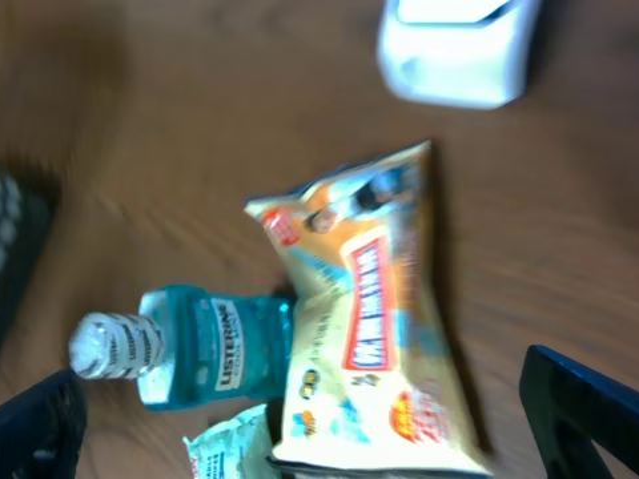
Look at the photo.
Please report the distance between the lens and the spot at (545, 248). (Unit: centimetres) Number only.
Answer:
28.3
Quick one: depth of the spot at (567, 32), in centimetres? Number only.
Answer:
30.5
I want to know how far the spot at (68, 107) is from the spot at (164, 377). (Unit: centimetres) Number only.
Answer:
50.5
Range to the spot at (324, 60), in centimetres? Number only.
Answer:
39.3
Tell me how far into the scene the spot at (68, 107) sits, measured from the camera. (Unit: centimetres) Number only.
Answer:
57.2
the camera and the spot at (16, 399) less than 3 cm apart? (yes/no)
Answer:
No
